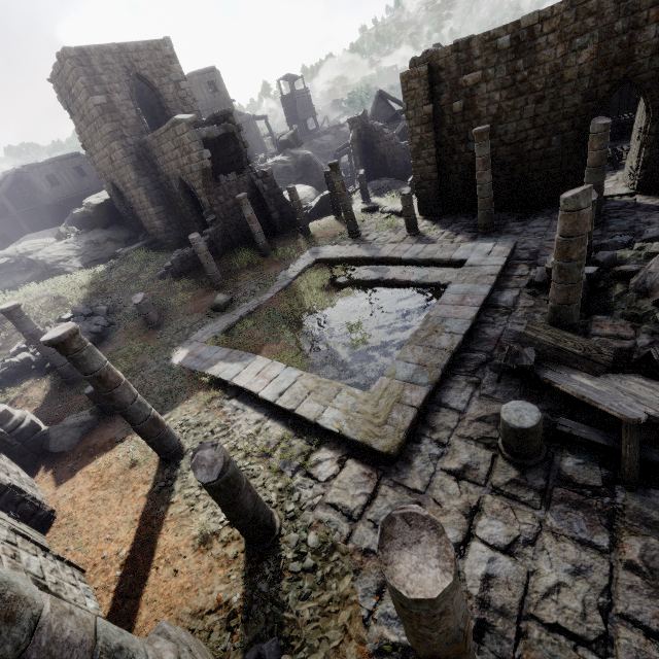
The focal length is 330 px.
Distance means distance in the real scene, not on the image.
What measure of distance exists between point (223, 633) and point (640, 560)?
226 inches

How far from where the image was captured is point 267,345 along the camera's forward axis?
455 inches

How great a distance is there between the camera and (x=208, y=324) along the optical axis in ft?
44.7

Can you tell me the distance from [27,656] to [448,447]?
5.99 m

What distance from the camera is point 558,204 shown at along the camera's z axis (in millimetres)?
14344

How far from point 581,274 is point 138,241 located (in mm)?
25794

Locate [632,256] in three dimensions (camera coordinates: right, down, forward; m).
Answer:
(7.79, -1.87, 8.47)

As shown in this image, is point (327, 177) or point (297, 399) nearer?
point (297, 399)

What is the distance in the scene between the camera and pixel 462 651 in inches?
96.5

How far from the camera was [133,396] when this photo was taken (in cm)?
707

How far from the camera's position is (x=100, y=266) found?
19.9 m

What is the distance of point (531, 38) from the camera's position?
1206 centimetres

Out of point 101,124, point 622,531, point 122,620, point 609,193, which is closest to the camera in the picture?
point 622,531

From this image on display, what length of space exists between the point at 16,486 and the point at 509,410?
9.63m

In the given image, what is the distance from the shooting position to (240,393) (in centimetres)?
943

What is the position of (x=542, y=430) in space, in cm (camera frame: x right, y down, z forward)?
(354, 169, 548)

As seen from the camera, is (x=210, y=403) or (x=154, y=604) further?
(x=210, y=403)

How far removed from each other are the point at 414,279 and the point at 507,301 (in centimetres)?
400

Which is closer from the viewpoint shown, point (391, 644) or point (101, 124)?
point (391, 644)

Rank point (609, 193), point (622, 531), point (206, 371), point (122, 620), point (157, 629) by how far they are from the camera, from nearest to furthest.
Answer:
point (157, 629), point (622, 531), point (122, 620), point (206, 371), point (609, 193)

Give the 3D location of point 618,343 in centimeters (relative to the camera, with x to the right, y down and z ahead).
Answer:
(622, 30, 709)

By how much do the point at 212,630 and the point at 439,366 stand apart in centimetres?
631

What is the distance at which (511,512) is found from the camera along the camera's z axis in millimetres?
5129
